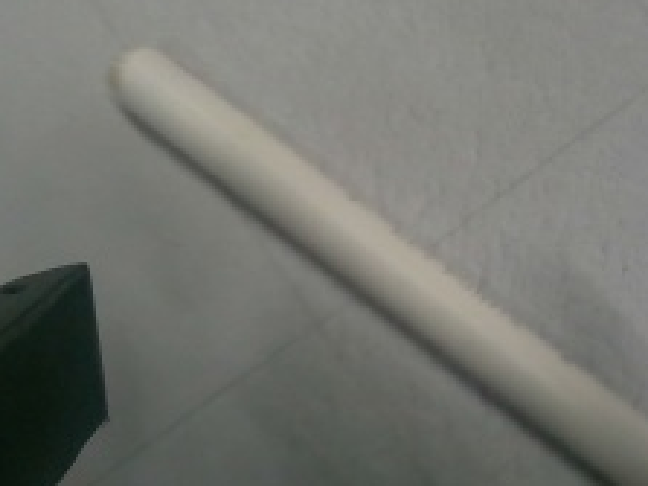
Let me know the depth of the white pen seen at (437, 304).
11.3 centimetres or so.
Distance of point (469, 403) from camera < 30 centimetres? Answer yes or no.
yes
Distance between point (1, 260) and the white pen seen at (437, 304) please
Estimated: 8.8 centimetres.
